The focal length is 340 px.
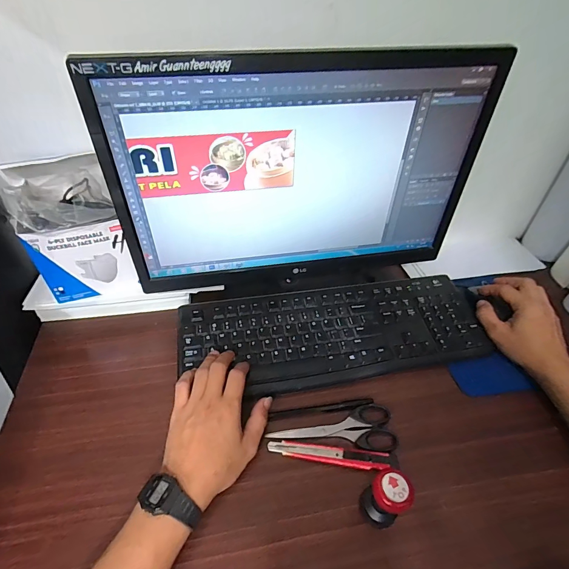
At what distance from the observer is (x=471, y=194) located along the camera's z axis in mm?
735

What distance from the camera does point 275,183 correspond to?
1.319 ft

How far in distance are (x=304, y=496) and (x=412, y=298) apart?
327mm

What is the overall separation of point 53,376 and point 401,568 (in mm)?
465

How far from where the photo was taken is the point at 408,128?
39.4 cm

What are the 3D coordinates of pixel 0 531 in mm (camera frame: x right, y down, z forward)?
(-281, 245, 325)

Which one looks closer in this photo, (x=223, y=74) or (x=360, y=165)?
(x=223, y=74)

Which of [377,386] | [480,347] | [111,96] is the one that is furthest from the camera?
[480,347]

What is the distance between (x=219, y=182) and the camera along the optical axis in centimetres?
38.8

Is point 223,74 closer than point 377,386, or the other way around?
point 223,74

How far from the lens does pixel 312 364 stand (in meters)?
0.460

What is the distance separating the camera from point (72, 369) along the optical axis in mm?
456

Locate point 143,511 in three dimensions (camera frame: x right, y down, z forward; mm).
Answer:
(-131, 210, 307)

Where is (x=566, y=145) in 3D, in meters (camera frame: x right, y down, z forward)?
(0.463, -0.228, 0.579)

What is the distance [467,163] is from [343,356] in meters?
0.293

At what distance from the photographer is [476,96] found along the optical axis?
1.264ft

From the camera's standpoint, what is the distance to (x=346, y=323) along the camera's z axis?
1.653 feet

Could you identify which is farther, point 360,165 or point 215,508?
point 360,165

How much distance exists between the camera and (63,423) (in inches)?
16.30

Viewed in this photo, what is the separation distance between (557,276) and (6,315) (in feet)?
3.003

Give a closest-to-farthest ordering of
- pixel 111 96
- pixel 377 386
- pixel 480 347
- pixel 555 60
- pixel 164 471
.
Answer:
1. pixel 111 96
2. pixel 164 471
3. pixel 377 386
4. pixel 480 347
5. pixel 555 60

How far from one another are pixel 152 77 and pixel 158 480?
0.378 meters

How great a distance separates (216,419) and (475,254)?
65.1 centimetres
